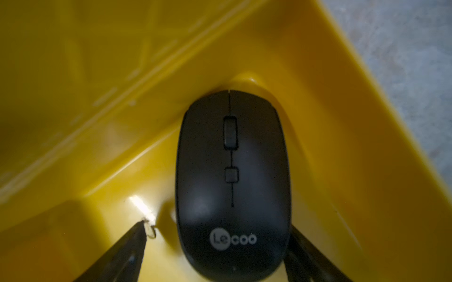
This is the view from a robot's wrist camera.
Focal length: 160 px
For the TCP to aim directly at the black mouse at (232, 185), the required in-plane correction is 0.6 centimeters to the right and 3.4 centimeters up.
